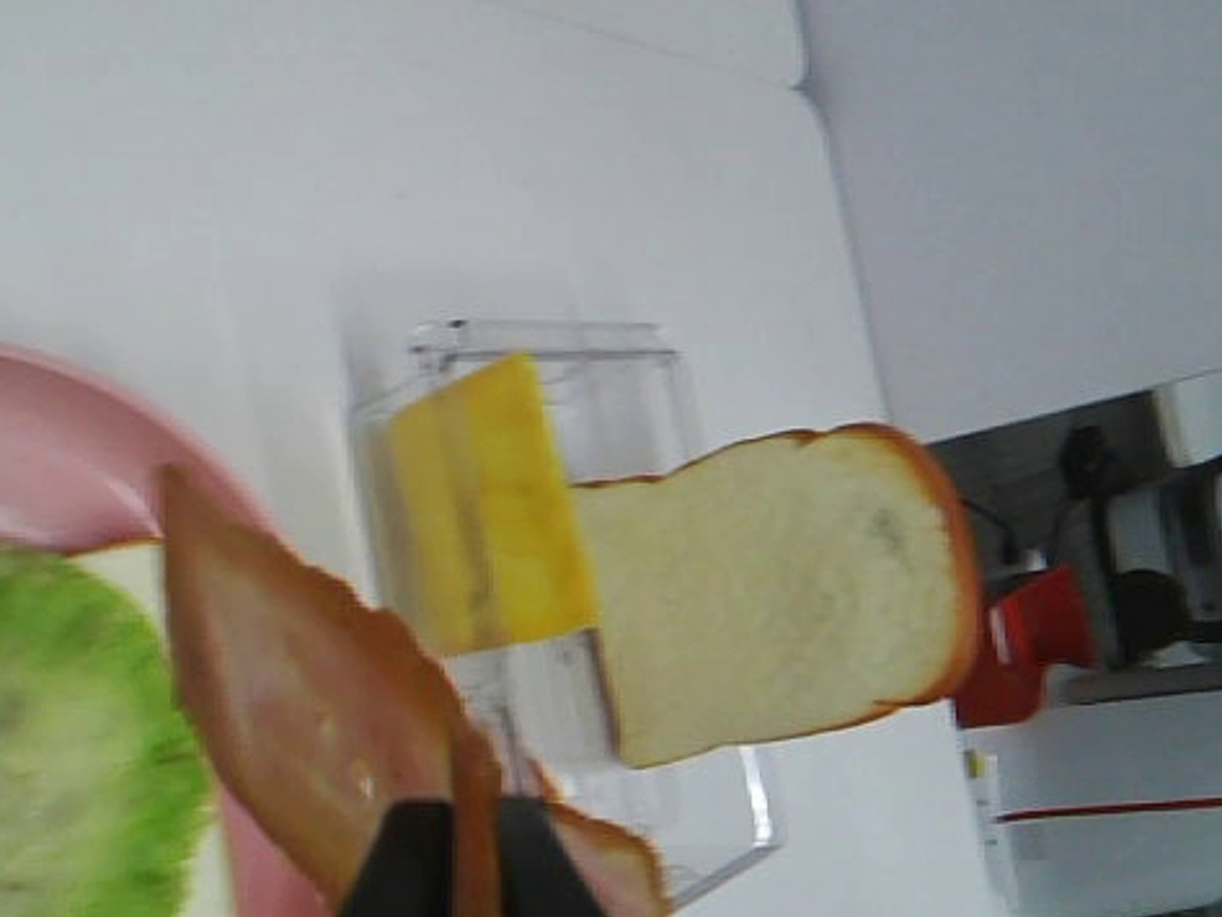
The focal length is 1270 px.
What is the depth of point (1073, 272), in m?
0.654
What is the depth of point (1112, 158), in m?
0.636
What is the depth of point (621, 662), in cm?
47.0
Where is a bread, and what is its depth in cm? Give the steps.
Position in the image: (784, 579)
Edges: (753, 442), (811, 731)
Apparent size = sqrt((811 - 753)^2 + (731 - 442)^2) = 295 px
Real size: about 9.9 cm
Distance from the camera = focal length * real size / apparent size = 1270 * 9.9 / 295 = 42.6 cm
